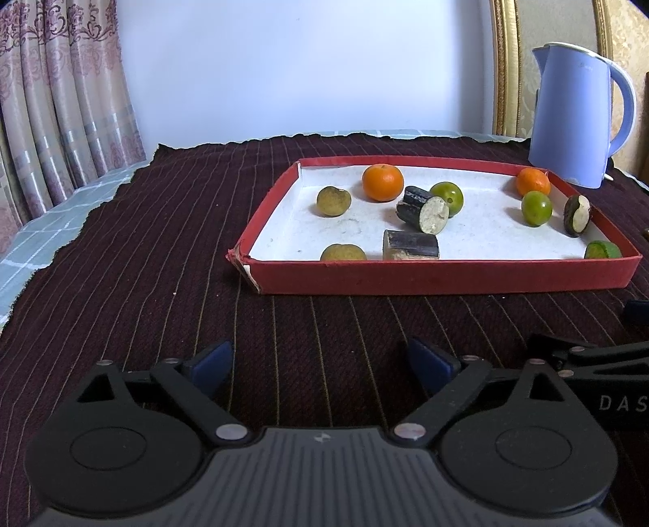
<question>Based on this photo, what's the distance between pixel 514,144 and the red tray seen at 438,279 in cm? Roughly is fine.</question>
<answer>49 centimetres.</answer>
<question>please estimate depth for pixel 366,78
Report lengths in cm. Roughly is fine.</question>
<answer>72 centimetres.</answer>
<question>Would you say pixel 514,144 or the red tray seen at 438,279 is farther from the camera?</question>
<answer>Pixel 514,144.</answer>
<question>From where this photo was taken, how far away is pixel 69,363 in cm? Roughly is fine.</question>
<answer>15 centimetres.</answer>
<question>I need the actual distance from pixel 523,229 to pixel 494,294, not the on-screen one. Report lengths in cm. Roughly is fine.</question>
<answer>11 centimetres.</answer>
